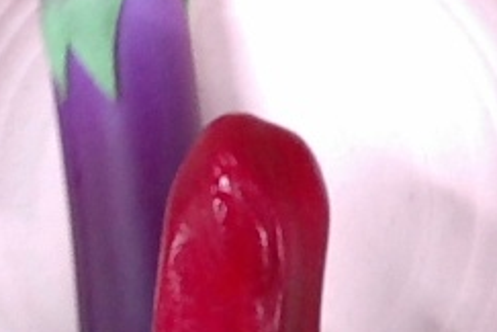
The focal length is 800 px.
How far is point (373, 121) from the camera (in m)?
0.222
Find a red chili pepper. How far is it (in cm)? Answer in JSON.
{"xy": [230, 296], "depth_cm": 12.0}
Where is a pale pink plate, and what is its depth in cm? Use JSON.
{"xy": [453, 152], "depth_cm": 22.0}
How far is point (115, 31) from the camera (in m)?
0.179
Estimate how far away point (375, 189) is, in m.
0.224
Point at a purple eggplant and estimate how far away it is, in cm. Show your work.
Position in the image: (123, 152)
Edge pixels: (57, 118), (195, 103)
Span in pixels = sqrt((195 - 57)^2 + (118 - 103)^2) = 139 px
True span ≈ 3.2 cm
Depth = focal length * true span / span in pixels = 800 * 3.2 / 139 = 18.4 cm
